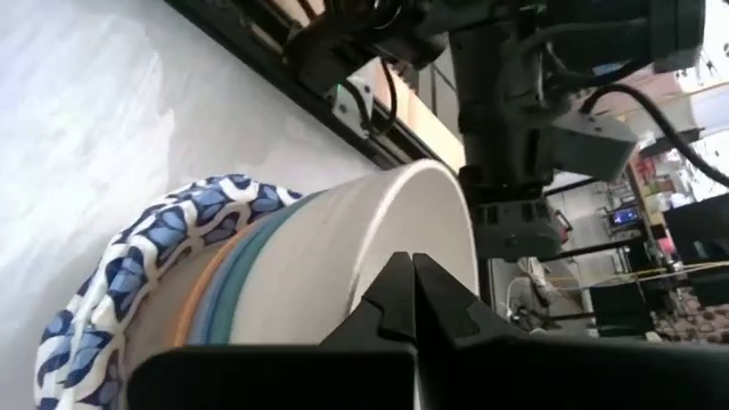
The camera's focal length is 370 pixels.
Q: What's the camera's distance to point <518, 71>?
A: That's 8.7 inches.
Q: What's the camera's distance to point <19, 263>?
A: That's 6.5 inches.
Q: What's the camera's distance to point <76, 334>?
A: That's 4.5 inches.
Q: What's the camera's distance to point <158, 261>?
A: That's 5.3 inches.
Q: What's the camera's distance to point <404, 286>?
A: That's 3.2 inches.
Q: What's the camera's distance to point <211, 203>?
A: That's 6.1 inches.
